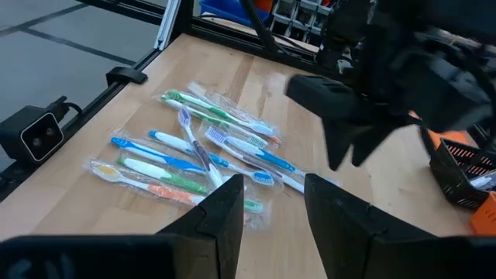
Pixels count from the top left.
Report the distance the black bin at column 448, row 177 lies ahead of the fingertips along the gripper's heading.
Answer: 25.5cm ahead.
Could you work out how far sideways the hand has to go to line up with the black bin at column 448, row 177?
Answer: 30.8cm to the right.
